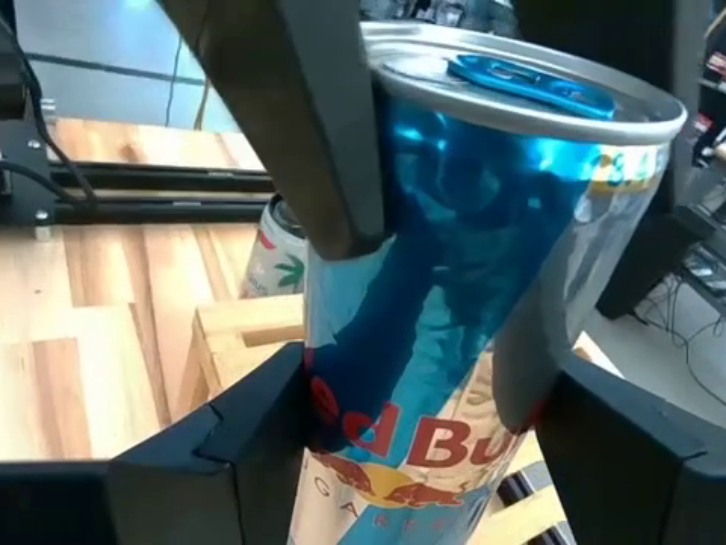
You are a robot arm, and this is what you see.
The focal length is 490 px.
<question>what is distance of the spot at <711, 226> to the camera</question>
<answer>roughly 2067 mm</answer>
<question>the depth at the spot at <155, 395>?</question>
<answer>roughly 375 mm</answer>
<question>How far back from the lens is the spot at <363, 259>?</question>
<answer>roughly 71 mm</answer>
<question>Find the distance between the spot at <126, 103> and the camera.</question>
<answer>roughly 2170 mm</answer>
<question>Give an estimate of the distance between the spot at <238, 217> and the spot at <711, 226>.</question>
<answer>roughly 2249 mm</answer>
